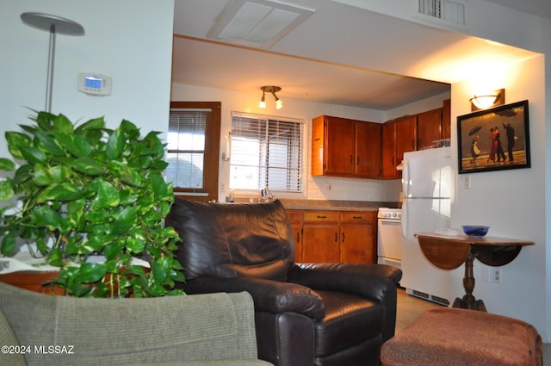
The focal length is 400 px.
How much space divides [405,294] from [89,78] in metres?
3.87

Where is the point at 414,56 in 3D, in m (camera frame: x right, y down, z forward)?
(1.15, -1.04, 3.33)

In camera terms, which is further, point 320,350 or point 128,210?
point 320,350

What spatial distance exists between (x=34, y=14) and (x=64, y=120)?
0.69 metres

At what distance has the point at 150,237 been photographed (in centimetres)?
137

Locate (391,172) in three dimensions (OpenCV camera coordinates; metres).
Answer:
(1.60, -0.14, 5.59)

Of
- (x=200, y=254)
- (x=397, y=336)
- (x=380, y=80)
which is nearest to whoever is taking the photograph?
(x=397, y=336)

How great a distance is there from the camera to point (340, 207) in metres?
5.11

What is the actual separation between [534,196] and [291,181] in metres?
3.04

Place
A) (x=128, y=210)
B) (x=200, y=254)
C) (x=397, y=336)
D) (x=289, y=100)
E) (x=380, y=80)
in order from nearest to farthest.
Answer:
(x=128, y=210) → (x=397, y=336) → (x=200, y=254) → (x=380, y=80) → (x=289, y=100)

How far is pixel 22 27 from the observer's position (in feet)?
6.32

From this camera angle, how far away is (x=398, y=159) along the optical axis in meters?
5.46

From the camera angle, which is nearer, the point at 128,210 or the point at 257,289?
the point at 128,210

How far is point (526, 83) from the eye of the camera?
3.27 m

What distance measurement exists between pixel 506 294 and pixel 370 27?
94.2 inches

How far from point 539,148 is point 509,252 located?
33.7 inches

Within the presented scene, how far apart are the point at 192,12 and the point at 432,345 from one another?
95.1 inches

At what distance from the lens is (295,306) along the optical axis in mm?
1706

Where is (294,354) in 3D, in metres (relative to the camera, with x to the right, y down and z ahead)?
(0.08, 0.73, 1.72)

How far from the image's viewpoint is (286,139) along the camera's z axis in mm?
5613

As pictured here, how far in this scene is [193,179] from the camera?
478 cm

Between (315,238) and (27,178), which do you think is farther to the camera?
(315,238)

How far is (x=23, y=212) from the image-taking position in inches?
48.1
